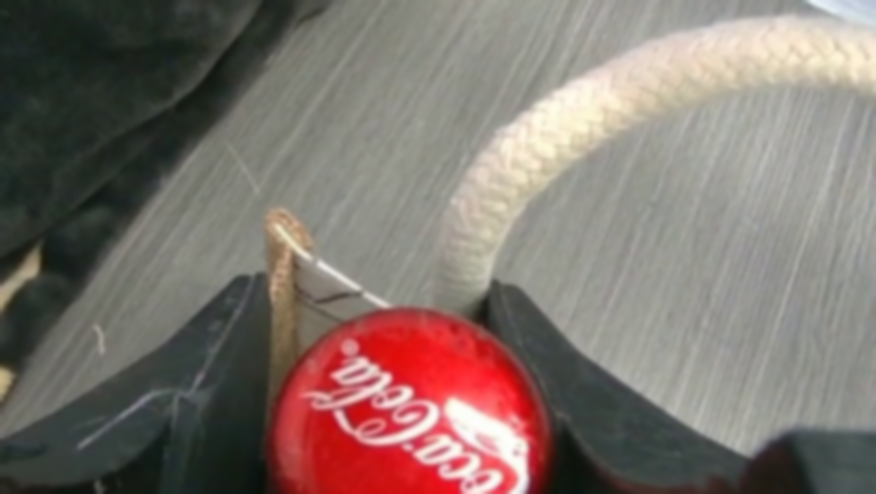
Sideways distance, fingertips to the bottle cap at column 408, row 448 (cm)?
right by 0.5 centimeters
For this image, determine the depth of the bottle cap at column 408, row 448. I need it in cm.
8.7 centimeters
